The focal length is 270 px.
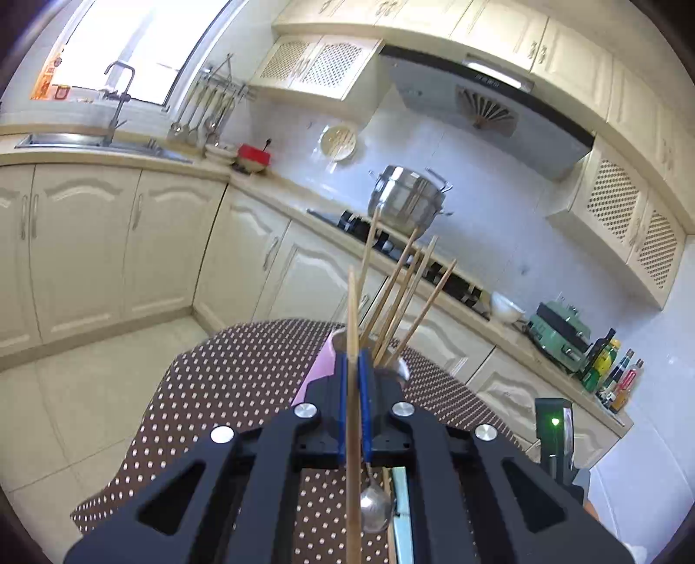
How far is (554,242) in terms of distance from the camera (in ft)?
3.343

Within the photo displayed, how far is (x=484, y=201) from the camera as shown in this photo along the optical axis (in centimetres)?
113.8

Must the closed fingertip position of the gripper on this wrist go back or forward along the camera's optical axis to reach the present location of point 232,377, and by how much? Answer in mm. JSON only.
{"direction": "forward", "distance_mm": 131}

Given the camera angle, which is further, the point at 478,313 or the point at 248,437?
the point at 478,313

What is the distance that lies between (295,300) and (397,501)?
818 mm

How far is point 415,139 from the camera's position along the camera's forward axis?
1215 mm

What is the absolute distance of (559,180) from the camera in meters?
0.915

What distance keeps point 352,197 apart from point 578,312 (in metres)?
1.386

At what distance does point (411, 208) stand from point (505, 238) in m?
0.554

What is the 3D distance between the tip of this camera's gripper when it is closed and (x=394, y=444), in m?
0.065

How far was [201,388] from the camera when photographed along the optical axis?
225 millimetres

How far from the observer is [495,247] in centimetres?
115.1

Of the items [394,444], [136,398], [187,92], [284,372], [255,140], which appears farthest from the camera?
[255,140]

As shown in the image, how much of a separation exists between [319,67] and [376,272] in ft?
3.791

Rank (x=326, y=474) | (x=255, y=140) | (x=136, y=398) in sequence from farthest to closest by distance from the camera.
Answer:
1. (x=255, y=140)
2. (x=136, y=398)
3. (x=326, y=474)

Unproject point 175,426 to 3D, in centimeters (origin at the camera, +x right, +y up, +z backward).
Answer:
(-15.0, -11.8, -17.2)

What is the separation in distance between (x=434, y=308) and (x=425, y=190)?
18.12 inches

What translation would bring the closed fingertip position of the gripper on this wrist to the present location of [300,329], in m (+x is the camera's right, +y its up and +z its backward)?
(-0.077, -0.028, -0.284)

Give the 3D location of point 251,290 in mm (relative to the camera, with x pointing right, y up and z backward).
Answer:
(-399, -2, -1040)

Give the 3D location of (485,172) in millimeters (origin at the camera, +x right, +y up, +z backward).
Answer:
(673, 584, -1106)

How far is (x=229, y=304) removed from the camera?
43.68 inches

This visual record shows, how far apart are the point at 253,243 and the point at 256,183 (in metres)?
0.302

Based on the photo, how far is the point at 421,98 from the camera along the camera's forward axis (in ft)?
3.370

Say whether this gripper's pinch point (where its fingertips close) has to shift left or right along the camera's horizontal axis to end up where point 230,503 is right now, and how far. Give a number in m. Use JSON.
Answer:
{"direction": "left", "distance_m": 0.031}

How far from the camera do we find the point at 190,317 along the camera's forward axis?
122.1 cm

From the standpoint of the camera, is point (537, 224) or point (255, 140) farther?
point (255, 140)

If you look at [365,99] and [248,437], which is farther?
[365,99]
